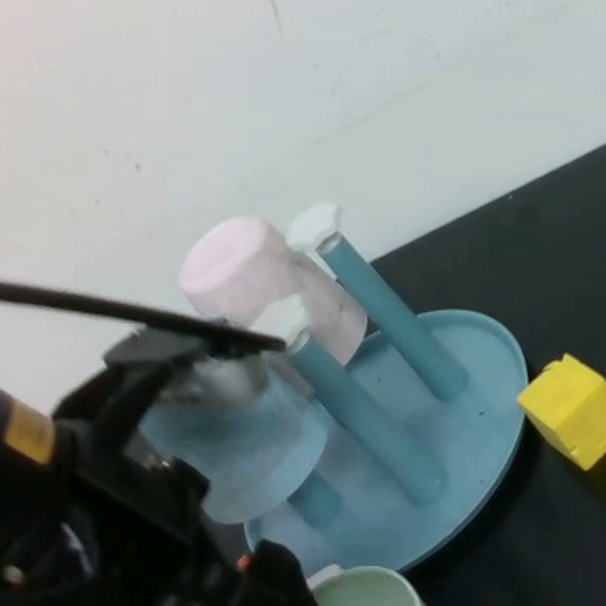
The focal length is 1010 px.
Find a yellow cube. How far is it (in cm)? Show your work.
Position in the image: (573, 408)
Opposite edges: (546, 439), (605, 380)
Span in the image = √((605 − 546)² + (439 − 380)²) = 83 px
Real span ≈ 3.3 cm
Depth = focal length × real span ÷ span in the image = 1010 × 3.3 ÷ 83 = 40.2 cm
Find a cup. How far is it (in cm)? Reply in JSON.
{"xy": [369, 601], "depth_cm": 34.7}
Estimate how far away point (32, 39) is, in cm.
50.1
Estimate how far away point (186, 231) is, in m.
0.578
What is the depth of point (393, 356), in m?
0.508
